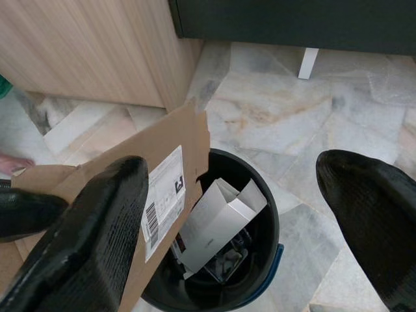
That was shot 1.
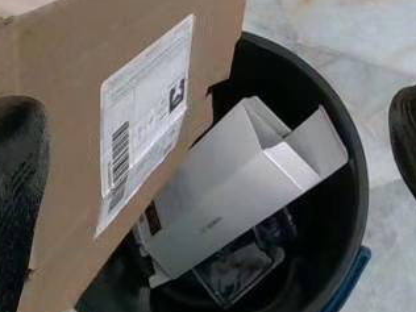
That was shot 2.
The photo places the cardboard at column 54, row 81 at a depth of 18.8 centimeters.
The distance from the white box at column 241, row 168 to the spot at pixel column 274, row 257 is 19.9 centimeters.
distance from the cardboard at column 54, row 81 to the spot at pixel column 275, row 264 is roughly 53.3 centimeters
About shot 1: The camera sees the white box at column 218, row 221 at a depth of 52.6 centimeters.
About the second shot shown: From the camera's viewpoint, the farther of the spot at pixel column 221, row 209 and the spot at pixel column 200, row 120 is the spot at pixel column 221, row 209.
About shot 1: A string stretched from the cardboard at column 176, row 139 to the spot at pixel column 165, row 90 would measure 47.6 centimeters.
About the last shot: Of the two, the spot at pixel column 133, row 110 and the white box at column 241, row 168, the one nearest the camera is the spot at pixel column 133, row 110.
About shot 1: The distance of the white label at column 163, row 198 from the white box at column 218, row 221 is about 26.2 centimeters.
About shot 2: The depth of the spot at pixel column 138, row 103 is 27.9 centimeters.
